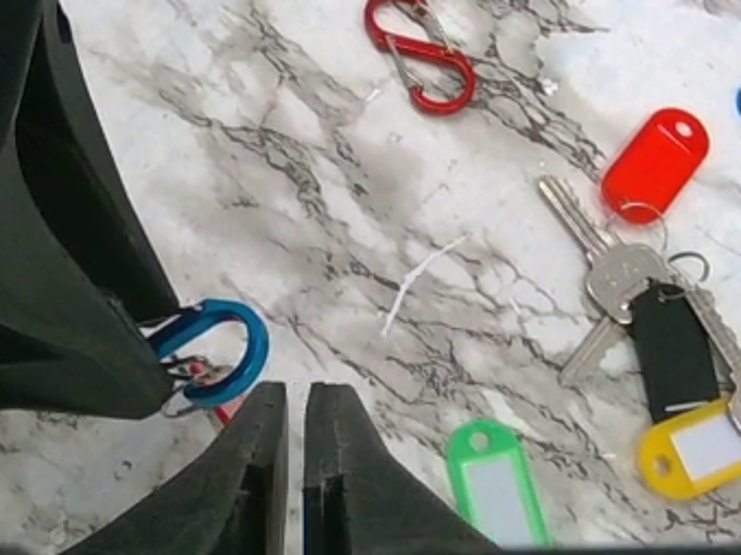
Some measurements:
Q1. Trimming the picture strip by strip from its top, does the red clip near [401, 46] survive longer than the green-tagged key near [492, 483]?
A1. no

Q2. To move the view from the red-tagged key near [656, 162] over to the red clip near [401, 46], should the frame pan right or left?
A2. left

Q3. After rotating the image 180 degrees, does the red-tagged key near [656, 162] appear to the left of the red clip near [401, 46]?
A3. yes

